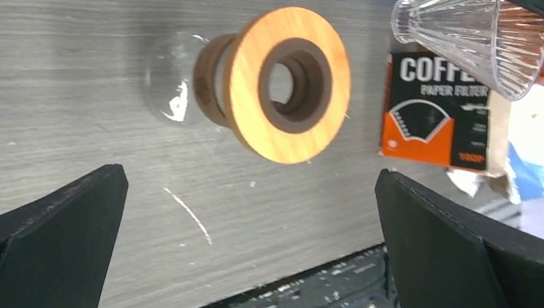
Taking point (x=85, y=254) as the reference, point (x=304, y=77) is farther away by 17.9 cm.
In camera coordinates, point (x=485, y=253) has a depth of 8.2 cm.
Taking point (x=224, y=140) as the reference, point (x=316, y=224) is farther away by 9.6 cm.
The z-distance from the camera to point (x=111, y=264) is 37.3 cm.
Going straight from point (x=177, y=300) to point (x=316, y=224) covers 18.2 cm.
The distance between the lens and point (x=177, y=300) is 41.9 cm.
